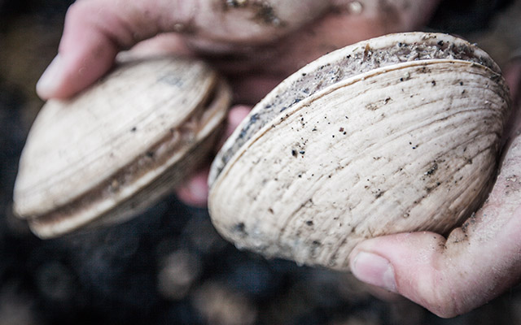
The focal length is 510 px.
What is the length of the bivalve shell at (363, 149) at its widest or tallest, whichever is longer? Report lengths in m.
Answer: About 0.098 meters, I think.
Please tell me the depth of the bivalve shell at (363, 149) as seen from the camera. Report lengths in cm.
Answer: The bivalve shell at (363, 149) sits about 15.2 centimeters away.
